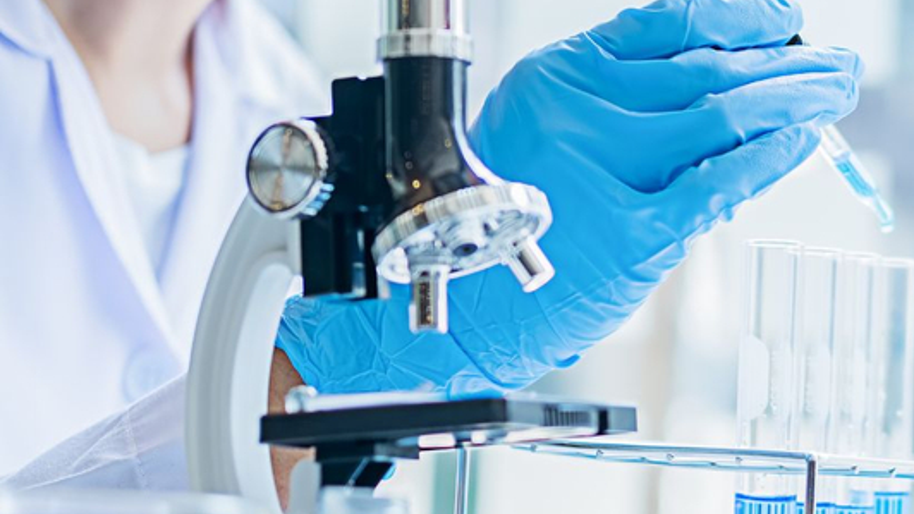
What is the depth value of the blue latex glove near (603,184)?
77.7 centimetres
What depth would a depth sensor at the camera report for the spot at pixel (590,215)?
78.1 centimetres
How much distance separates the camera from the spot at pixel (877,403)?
83.4 centimetres
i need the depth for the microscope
67.9 centimetres
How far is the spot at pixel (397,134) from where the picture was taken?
66.0 centimetres
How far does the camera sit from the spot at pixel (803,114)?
77.9 centimetres
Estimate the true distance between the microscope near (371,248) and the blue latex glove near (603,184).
11.8 centimetres
